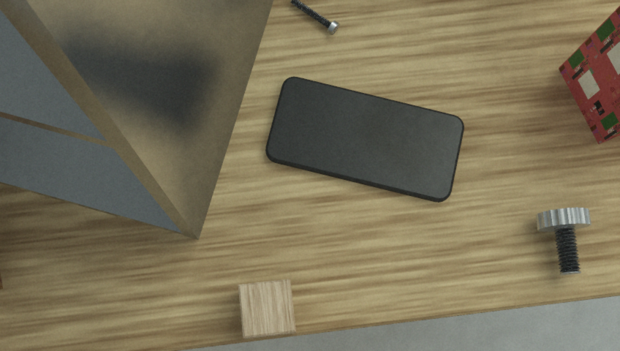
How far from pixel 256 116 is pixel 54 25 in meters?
0.396

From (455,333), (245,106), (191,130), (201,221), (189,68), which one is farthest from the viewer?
(455,333)

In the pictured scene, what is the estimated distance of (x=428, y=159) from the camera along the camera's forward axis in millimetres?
588

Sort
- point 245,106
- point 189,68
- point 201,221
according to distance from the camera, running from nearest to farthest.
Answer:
point 189,68 < point 201,221 < point 245,106

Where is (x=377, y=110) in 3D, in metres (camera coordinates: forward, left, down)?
(0.595, -0.053, -0.051)

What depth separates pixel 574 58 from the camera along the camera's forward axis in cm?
58.8

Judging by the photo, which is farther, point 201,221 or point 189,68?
point 201,221

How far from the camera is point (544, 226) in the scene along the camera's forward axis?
561mm

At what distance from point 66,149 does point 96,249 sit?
0.079 m

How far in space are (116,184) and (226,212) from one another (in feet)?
0.277

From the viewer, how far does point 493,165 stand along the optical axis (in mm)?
598

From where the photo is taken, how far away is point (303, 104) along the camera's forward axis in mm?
594

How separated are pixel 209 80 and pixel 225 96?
73mm

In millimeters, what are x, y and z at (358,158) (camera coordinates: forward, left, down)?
(586, -37, -13)

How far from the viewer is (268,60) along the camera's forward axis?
61.0cm

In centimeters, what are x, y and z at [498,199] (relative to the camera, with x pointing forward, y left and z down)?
(59.2, -14.7, 1.8)

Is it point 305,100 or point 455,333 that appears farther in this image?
point 455,333

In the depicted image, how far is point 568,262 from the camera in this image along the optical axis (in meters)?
0.557

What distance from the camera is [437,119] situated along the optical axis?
0.596 m

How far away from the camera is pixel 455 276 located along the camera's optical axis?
577 mm

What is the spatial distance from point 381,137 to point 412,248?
89mm

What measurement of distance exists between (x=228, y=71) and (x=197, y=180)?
75mm
